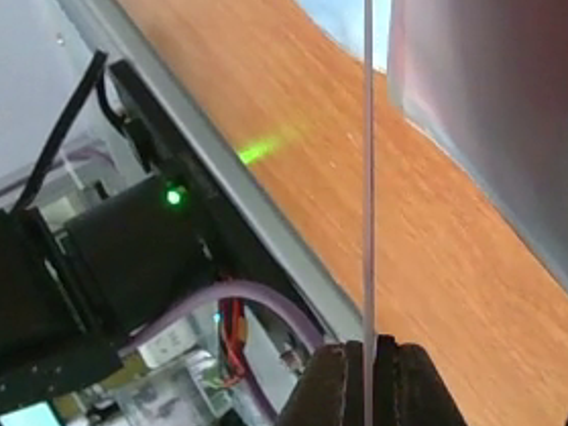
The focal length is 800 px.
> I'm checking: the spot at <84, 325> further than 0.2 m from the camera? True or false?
True
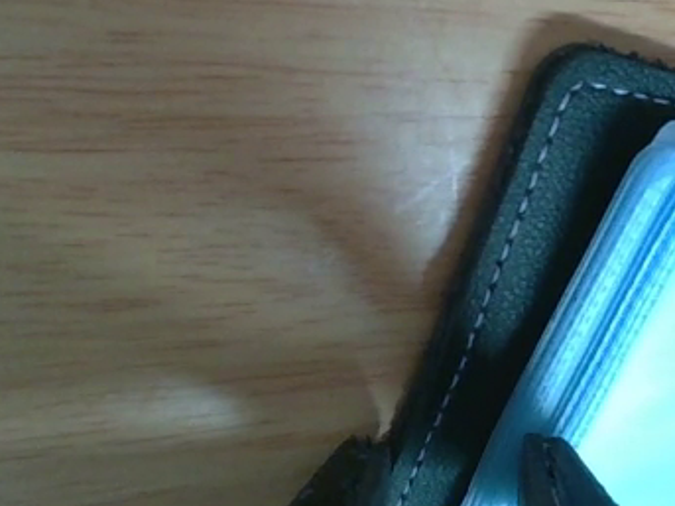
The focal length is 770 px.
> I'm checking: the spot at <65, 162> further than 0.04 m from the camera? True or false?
True
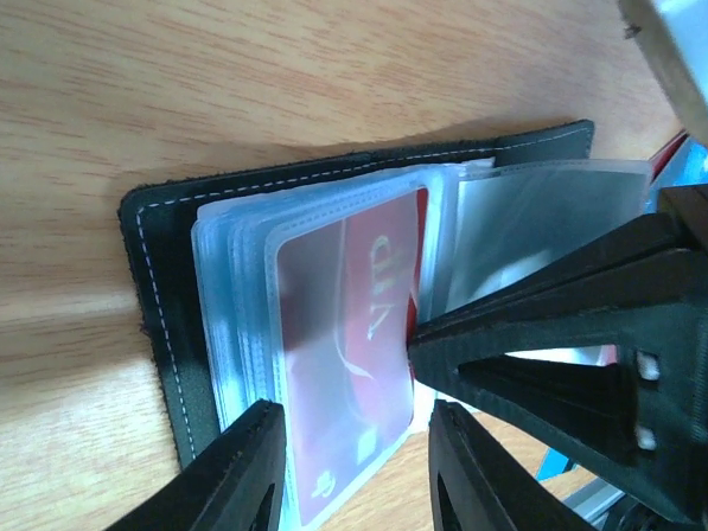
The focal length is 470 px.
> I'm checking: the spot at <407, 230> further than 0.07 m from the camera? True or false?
True
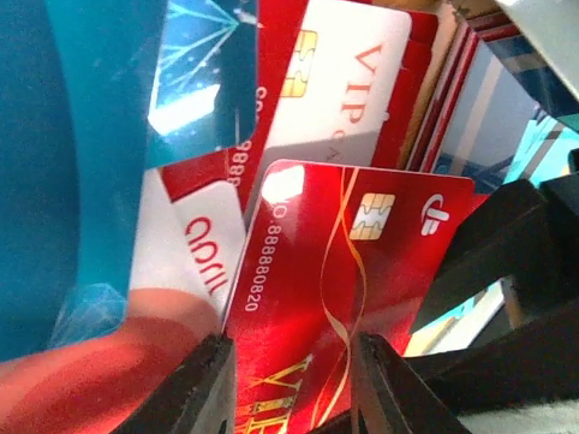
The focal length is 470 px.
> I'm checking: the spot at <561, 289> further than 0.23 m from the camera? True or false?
False
